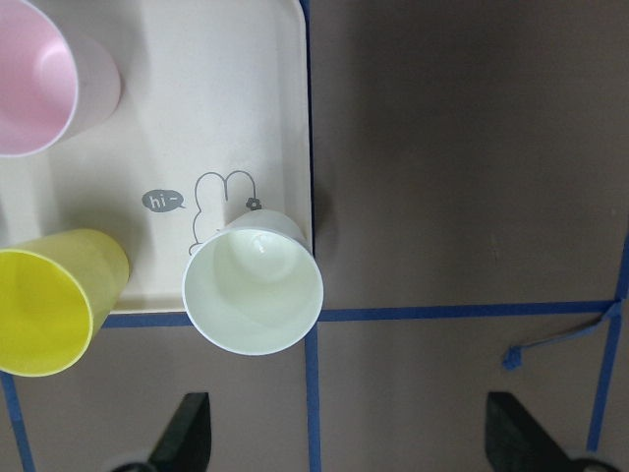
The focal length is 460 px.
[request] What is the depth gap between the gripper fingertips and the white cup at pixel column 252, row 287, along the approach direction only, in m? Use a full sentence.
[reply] Ignoring sideways offset, the white cup at pixel column 252, row 287 is ahead of the fingertips along the tool axis by 0.171 meters.
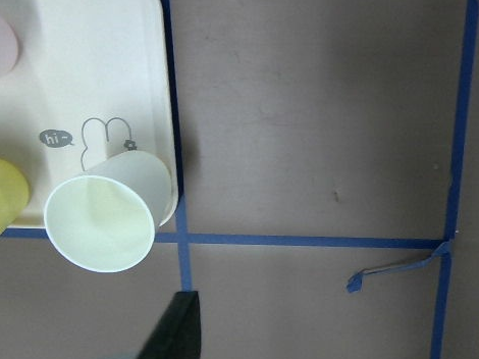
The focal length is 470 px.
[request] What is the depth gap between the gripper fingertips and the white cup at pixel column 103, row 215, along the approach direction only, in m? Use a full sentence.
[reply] Ignoring sideways offset, the white cup at pixel column 103, row 215 is ahead of the fingertips along the tool axis by 0.225 meters.
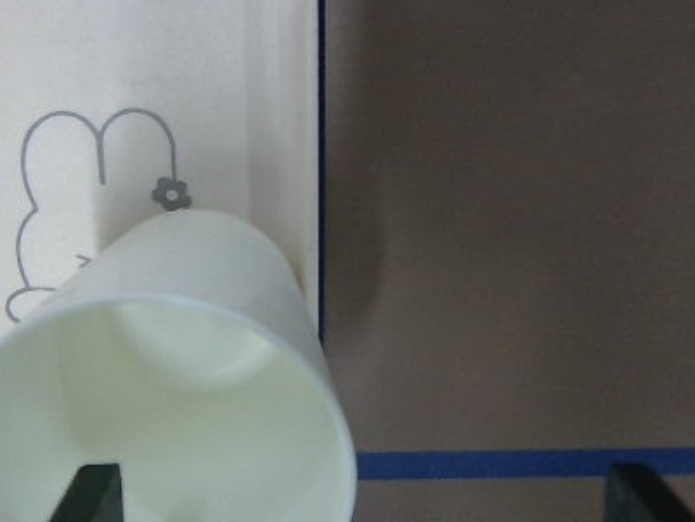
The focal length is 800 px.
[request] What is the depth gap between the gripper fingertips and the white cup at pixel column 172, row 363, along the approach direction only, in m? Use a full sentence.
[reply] Ignoring sideways offset, the white cup at pixel column 172, row 363 is ahead of the fingertips along the tool axis by 0.077 meters.
